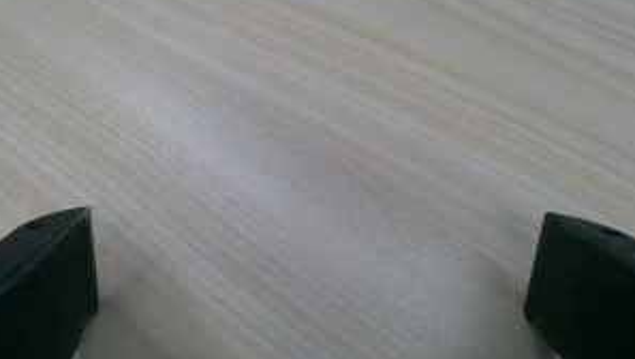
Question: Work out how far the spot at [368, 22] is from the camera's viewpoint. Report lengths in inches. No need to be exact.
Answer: 6 inches.

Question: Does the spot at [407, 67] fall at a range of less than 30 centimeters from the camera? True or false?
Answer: True.

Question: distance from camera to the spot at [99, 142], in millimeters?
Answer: 113 millimeters.

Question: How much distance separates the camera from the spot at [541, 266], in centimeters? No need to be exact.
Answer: 9 centimeters.

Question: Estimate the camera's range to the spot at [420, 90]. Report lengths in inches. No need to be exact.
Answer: 5 inches.

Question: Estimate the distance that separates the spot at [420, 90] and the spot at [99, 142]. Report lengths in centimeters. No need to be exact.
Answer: 9 centimeters.

